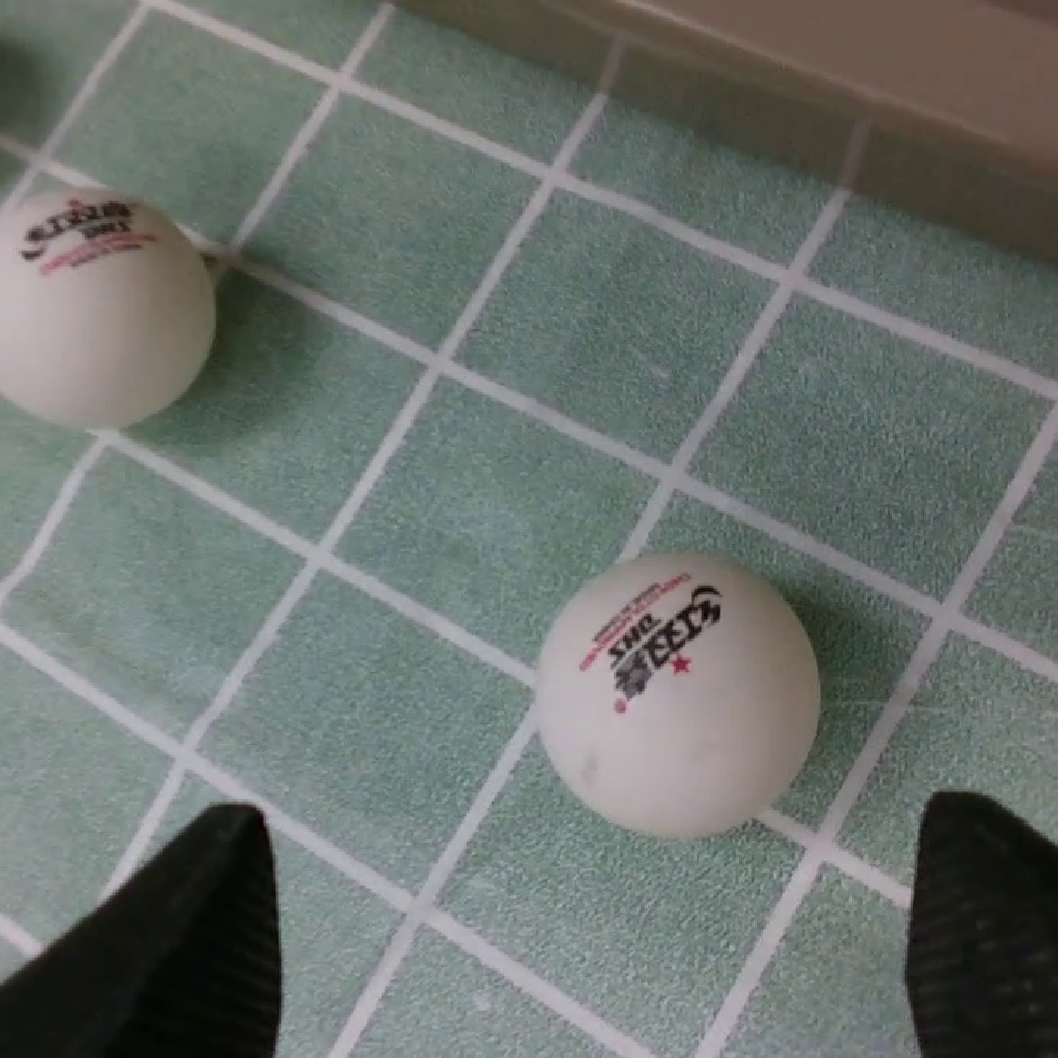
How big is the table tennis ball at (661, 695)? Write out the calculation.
True size ~ 3.8 cm
Edge pixels: (535, 695), (819, 695)
Size in the image = 819 - 535 = 284 px
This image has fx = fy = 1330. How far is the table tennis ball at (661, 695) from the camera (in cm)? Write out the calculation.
Depth = focal length * true size / size in the image = 1330 * 3.8 / 284 = 17.8 cm
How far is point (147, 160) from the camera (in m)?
0.256
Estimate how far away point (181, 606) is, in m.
0.229
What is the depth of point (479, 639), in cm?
21.7
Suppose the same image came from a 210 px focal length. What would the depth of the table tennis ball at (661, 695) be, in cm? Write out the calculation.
Depth = focal length * true size / size in the image = 210 * 3.8 / 284 = 2.8 cm
